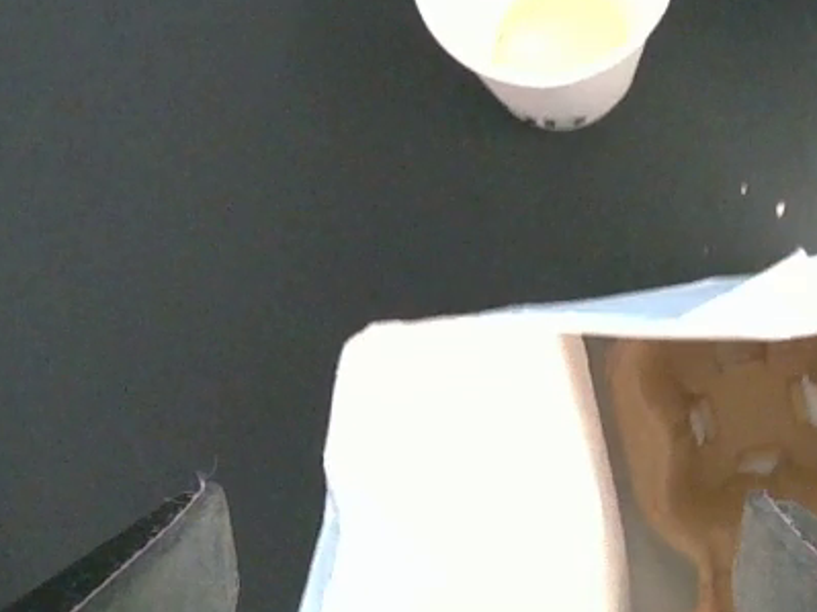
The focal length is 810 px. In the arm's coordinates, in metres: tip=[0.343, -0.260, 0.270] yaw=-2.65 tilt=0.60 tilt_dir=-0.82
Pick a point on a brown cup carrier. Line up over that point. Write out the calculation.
Brown cup carrier: pixel (809, 422)
Going straight down, the gripper lands at: (591, 424)
Gap right in the picture: about 0.089 m
Gap up in the picture: about 0.000 m
Picture right, in the arm's axes = (cos(yaw), sin(yaw)) = (cos(-2.65), sin(-2.65)) = (-0.882, -0.472)
Picture up, in the arm's axes = (-sin(yaw), cos(yaw)) = (0.472, -0.882)
Move = gap right * picture right + gap up * picture up = 0.089 * (-0.882, -0.472) + 0.000 * (0.472, -0.882) = (-0.078, -0.042) m
Target = tip + move = (0.343, -0.260) + (-0.078, -0.042) = (0.265, -0.302) m
Length of the move = sqrt((-0.078)^2 + (-0.042)^2) = 0.089 m
Already lined up (within 0.02 m)? 0.089 >= 0.02, so no
